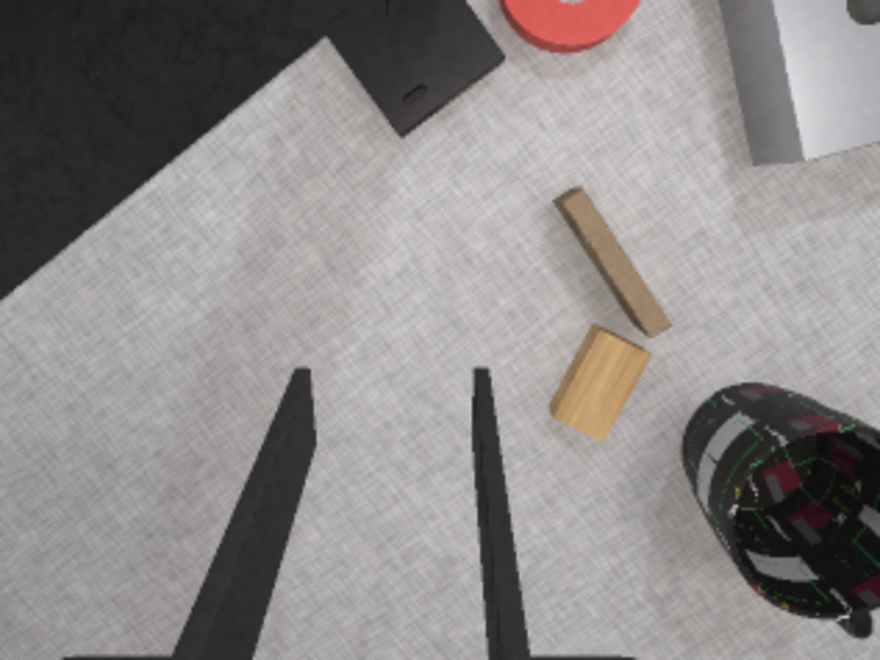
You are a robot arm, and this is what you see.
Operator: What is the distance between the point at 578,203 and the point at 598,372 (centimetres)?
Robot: 9 centimetres
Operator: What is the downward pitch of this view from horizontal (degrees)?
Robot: 77 degrees
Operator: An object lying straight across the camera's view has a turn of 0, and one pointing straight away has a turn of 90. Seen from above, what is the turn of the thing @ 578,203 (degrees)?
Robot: 56 degrees
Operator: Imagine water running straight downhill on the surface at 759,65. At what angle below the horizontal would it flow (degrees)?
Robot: 90 degrees
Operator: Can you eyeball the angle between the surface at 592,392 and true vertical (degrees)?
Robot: 90 degrees
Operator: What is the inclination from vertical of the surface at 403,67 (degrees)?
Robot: 90 degrees
